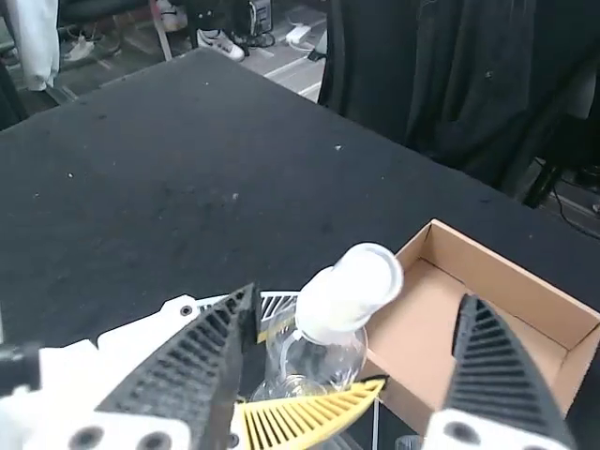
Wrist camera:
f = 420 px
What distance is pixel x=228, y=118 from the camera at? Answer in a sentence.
Pixel x=228, y=118 lies at roughly 537 mm from the camera.
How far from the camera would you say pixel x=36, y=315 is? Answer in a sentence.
Pixel x=36, y=315 sits 373 mm from the camera.
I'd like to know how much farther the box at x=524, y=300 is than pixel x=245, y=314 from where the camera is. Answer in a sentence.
The depth gap between pixel x=245, y=314 and the farther box at x=524, y=300 is 235 mm.
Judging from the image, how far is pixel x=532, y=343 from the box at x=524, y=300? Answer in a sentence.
The 3D distance between pixel x=532, y=343 and the box at x=524, y=300 comes to 36 mm.
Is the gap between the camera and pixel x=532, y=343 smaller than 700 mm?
Yes
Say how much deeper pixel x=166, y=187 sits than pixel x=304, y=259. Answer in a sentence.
With pixel x=304, y=259 set to zero depth, pixel x=166, y=187 sits at 63 mm.
